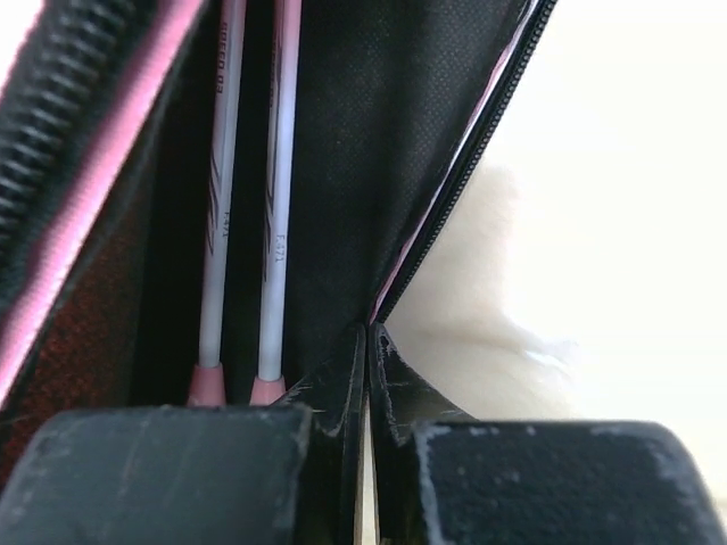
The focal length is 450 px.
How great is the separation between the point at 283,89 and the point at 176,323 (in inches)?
3.19

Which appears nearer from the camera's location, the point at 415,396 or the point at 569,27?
the point at 415,396

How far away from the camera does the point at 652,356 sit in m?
0.137

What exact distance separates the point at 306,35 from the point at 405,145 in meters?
0.046

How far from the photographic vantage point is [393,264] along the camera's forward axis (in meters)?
0.148

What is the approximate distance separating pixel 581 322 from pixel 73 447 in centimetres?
14.0

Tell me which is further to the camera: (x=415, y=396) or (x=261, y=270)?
(x=261, y=270)

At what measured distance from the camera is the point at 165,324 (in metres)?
0.144

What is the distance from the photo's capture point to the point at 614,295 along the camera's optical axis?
136 millimetres

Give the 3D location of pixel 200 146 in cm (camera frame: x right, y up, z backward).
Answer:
(-5.0, 3.9, -13.8)

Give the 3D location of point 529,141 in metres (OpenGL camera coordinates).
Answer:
(0.050, 0.039, -0.134)

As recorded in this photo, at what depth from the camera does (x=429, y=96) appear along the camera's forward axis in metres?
0.138

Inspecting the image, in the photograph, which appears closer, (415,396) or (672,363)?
(415,396)

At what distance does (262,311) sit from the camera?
145 mm

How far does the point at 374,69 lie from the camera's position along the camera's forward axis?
0.141 m

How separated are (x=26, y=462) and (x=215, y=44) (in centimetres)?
13.1

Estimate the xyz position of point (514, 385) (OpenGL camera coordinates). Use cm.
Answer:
(5.1, -3.8, -14.8)

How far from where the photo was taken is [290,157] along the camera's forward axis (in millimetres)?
141

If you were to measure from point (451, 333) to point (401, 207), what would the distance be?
4.5cm

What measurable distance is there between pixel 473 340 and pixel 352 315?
4.2cm

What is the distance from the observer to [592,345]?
0.140m
